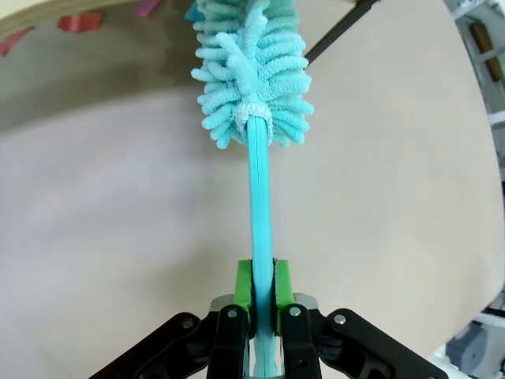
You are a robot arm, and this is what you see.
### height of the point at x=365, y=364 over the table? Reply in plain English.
It's 176mm up.

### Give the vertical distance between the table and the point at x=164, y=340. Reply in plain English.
Its height is 149mm.

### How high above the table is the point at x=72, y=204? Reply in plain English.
It's 0mm up.

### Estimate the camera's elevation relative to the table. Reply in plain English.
It's 246mm up.

